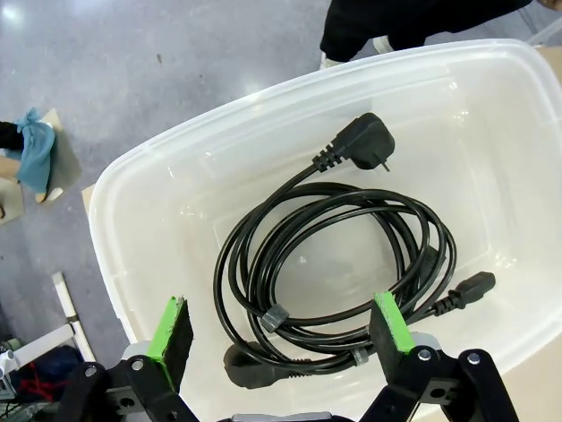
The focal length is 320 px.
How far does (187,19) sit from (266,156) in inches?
49.85

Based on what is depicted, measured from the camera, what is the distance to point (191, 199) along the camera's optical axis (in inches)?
10.34

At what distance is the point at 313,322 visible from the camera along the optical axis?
0.744 ft

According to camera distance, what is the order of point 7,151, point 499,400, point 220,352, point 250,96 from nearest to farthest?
point 499,400, point 250,96, point 220,352, point 7,151

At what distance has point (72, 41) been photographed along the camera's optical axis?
1.211m

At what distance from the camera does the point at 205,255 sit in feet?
0.890

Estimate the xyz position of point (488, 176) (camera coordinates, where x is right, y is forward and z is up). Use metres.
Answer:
(0.196, 0.263, 0.033)

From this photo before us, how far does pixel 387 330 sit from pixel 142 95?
1.343 meters

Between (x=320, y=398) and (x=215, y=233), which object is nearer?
(x=320, y=398)

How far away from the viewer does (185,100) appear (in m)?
1.184

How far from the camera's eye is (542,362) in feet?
0.899

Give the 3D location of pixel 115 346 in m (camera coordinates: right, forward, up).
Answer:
(-0.723, 1.206, -0.587)

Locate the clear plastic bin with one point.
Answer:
[139, 176]

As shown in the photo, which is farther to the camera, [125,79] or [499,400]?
[125,79]

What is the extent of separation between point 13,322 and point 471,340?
1.959 m

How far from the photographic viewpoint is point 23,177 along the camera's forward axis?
1081 mm

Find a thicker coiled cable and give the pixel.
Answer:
(335,266)

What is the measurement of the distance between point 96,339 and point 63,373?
236 millimetres

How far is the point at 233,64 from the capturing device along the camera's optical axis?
1174mm
